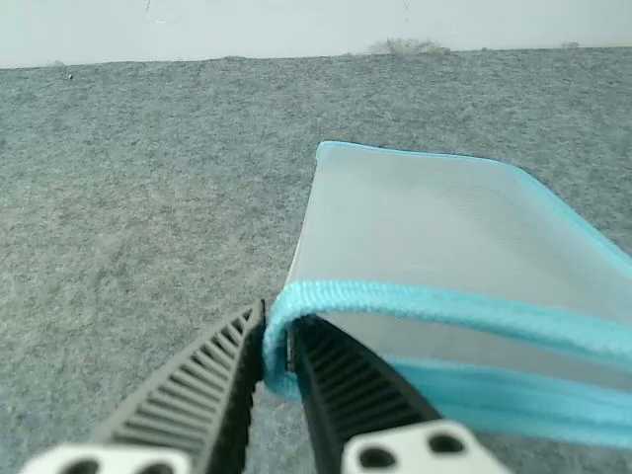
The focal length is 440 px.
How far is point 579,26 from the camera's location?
38.3 centimetres

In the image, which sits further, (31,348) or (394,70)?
(394,70)

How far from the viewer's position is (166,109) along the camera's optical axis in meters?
0.327

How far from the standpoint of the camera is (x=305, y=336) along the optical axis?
112 mm

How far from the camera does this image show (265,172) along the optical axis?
0.923 feet

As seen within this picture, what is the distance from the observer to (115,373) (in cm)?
20.5

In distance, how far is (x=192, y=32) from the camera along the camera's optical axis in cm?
38.7

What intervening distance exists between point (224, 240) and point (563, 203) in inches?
7.61

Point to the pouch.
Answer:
(435, 228)

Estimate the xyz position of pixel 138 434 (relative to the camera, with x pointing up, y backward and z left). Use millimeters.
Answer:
(-34, -77, 30)

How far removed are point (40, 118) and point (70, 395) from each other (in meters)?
0.226

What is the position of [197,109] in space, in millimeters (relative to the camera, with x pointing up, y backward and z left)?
(95, -325, 86)

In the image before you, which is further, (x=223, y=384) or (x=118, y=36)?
(x=118, y=36)

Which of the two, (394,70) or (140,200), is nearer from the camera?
(140,200)

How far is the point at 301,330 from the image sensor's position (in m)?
0.114

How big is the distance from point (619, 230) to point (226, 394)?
0.787 feet

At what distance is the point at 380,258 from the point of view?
0.218 meters

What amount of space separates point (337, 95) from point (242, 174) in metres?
0.109
